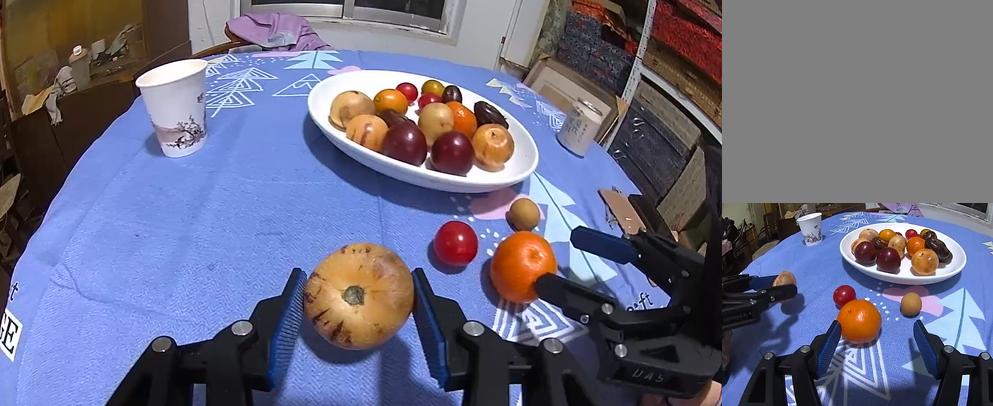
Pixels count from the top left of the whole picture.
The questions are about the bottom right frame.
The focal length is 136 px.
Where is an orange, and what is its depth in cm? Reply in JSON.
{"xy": [860, 321], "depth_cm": 12.0}
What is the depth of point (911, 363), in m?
0.123
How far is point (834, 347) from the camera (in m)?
0.097
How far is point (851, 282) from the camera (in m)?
0.218
